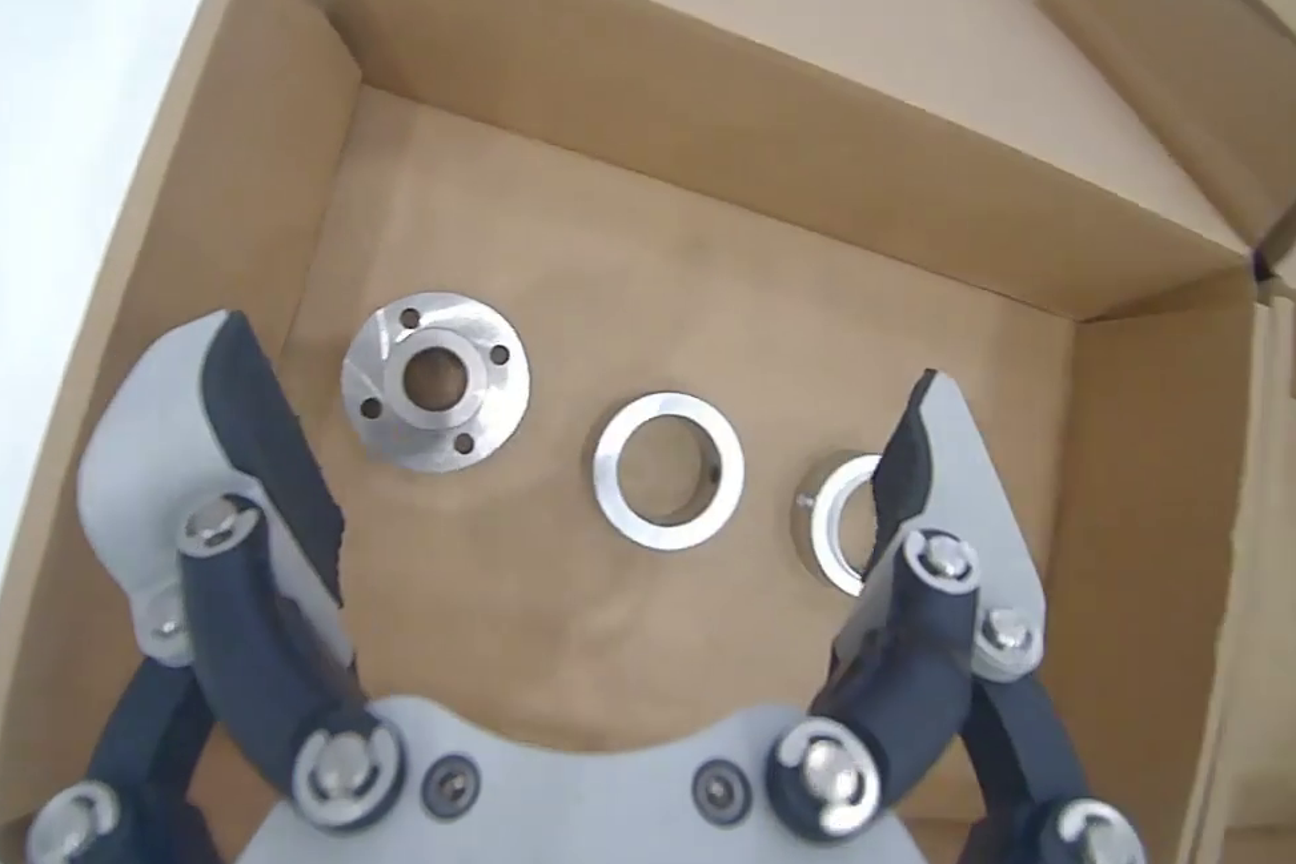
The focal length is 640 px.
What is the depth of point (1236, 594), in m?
0.181
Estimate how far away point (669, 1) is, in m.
0.165
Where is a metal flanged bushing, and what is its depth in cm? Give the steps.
Location: (437, 372)
Opposite edges: (346, 412), (524, 352)
Size in the image = sqrt((524 - 346)**2 + (412 - 352)**2) = 188 px
Real size ~ 5.8 cm
Distance = focal length * real size / size in the image = 640 * 5.8 / 188 = 19.7 cm
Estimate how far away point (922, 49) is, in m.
0.202
